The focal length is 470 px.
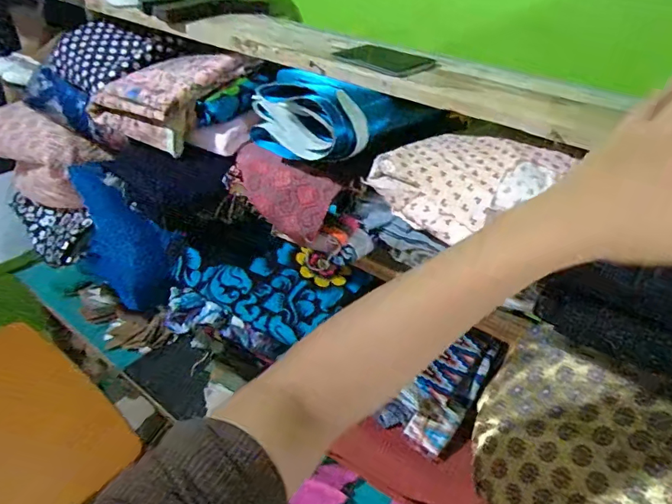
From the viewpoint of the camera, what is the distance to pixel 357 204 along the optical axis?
20.78 inches

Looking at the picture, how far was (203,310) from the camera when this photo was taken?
27.85 inches

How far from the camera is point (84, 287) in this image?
120.8 centimetres

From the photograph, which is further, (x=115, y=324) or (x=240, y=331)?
(x=115, y=324)

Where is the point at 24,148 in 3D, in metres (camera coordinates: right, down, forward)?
(-0.584, -0.195, 0.896)

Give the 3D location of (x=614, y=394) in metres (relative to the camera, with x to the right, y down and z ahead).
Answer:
(0.234, 0.120, 0.388)

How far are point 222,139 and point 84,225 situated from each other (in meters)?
0.48

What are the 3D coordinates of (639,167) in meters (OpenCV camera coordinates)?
(0.163, -0.046, 0.249)

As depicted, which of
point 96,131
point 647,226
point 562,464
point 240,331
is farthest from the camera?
point 96,131

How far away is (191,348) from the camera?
1098mm

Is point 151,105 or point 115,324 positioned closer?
point 151,105

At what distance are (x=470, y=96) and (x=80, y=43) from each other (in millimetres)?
654

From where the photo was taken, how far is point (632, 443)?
1.190 ft

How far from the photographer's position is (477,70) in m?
0.56

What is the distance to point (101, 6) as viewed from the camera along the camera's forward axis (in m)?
0.74

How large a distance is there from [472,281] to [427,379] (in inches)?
14.47

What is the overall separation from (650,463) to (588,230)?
22.0 cm

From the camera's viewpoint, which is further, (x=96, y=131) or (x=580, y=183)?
(x=96, y=131)

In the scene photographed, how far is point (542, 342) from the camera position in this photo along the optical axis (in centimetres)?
44.6

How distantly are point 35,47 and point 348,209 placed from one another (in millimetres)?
908

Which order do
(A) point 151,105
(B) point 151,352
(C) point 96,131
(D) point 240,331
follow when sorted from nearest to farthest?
(A) point 151,105 → (D) point 240,331 → (C) point 96,131 → (B) point 151,352

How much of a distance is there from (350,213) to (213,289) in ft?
0.84

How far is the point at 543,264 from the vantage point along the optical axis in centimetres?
26.4
